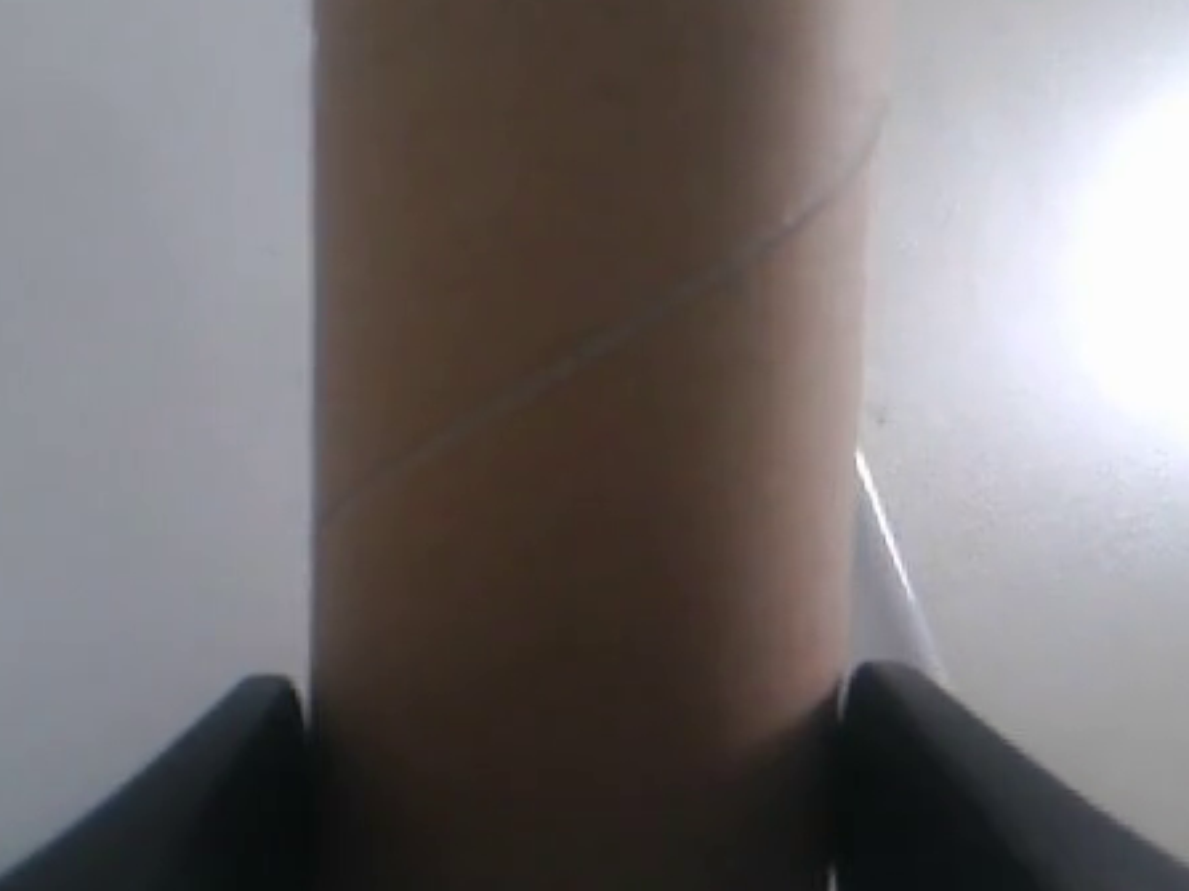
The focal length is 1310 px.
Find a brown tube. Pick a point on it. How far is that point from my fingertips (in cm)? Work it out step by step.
Where the fingertips would meet: pixel (590, 823), depth ≈ 12.0 cm
Brown tube: pixel (597, 107), depth ≈ 9.2 cm
Forward = object depth - fingertip depth = 9.2 - 12.0 = -2.8 cm
Right of the fingertips ≈ 0.0 cm
Down from the fingertips ≈ -5.8 cm
Total distance = √(forward² + right² + down²) = √((-2.8)² + 0.0² + (-5.8)²) = 6.4 cm
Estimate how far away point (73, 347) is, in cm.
16.7
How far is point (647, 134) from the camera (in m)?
0.093
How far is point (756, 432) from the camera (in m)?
0.099
